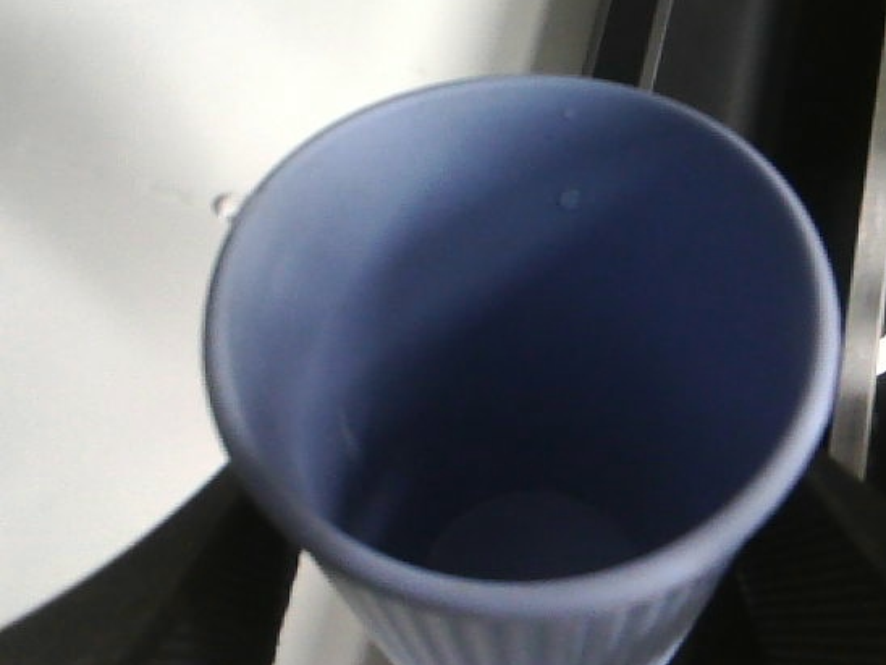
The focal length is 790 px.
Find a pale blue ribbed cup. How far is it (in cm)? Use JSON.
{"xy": [523, 332], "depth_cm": 16.2}
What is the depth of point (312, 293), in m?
0.13
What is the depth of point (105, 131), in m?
0.36
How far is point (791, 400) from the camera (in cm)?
10.2
